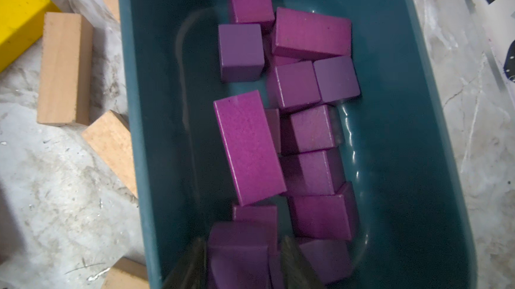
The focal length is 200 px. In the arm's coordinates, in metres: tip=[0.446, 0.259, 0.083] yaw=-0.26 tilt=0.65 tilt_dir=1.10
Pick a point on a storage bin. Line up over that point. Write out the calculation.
Storage bin: pixel (409, 143)
Where the gripper would land: (244, 248)
Gap right in the image ≈ 0.112 m
Gap up in the image ≈ 0.051 m
Image right, in the arm's axes = (cos(yaw), sin(yaw)) = (cos(-0.26), sin(-0.26)) = (0.966, -0.257)
Image up, in the arm's axes = (-sin(yaw), cos(yaw)) = (0.257, 0.966)
Move = gap right × image right + gap up × image up = 0.112 × (0.966, -0.257) + 0.051 × (0.257, 0.966) = (0.121, 0.020) m
Goal = tip + move = (0.446, 0.259) + (0.121, 0.020) = (0.567, 0.279) m
Length of the move = √(0.121² + 0.020²) = 0.123 m
Lined up to begin with (within 0.02 m)? 0.123 ≥ 0.02, so no
